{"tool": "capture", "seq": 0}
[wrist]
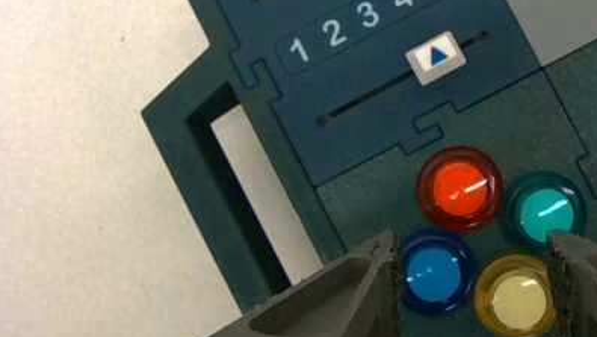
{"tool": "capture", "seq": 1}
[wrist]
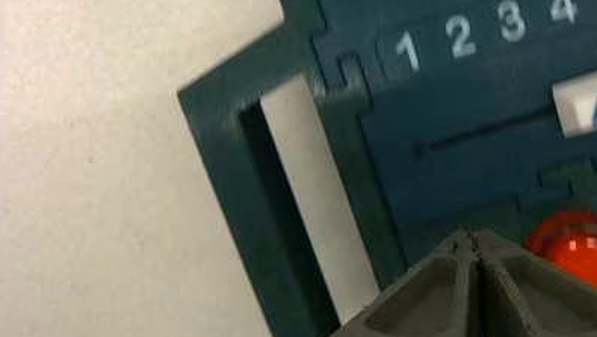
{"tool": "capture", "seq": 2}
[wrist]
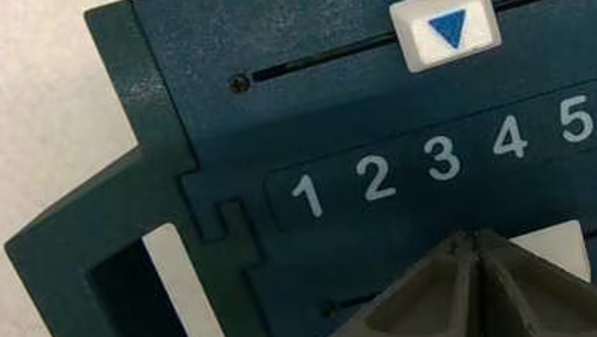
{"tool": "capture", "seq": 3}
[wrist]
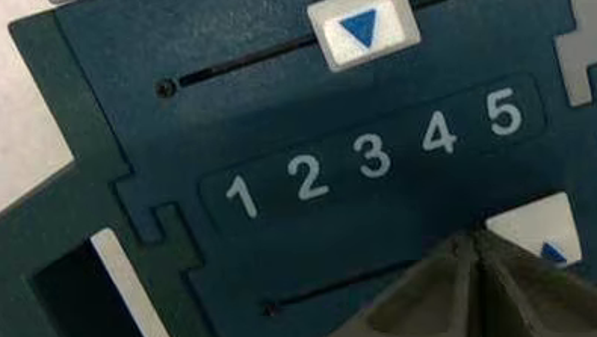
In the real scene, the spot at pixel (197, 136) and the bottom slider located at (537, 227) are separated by 3.1 inches, point to point.
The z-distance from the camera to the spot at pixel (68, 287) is 6.8 inches.
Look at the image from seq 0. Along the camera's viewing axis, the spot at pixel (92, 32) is 14.7 inches out.
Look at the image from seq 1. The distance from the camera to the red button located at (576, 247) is 7.1 inches.
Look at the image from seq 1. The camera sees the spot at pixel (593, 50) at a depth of 6.8 inches.
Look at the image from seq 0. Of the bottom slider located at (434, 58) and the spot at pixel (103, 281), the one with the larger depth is the spot at pixel (103, 281).
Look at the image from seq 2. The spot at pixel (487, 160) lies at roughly 5.4 inches from the camera.
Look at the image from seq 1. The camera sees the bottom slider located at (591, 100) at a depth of 6.6 inches.
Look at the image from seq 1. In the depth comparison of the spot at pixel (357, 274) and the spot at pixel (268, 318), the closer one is the spot at pixel (268, 318).
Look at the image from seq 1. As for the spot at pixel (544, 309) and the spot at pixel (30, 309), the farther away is the spot at pixel (30, 309).
